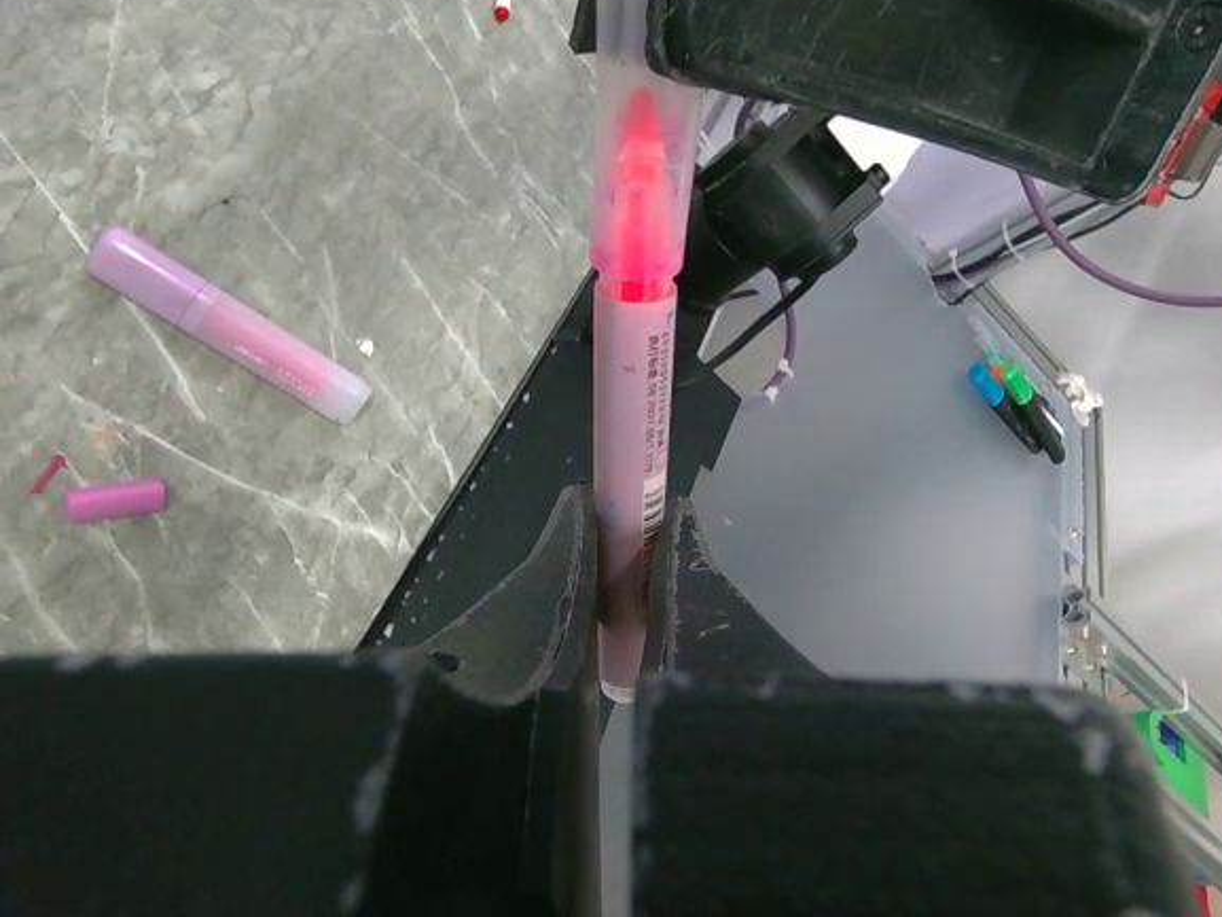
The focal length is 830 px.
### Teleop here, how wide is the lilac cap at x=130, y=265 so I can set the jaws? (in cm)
About 2.3 centimetres.

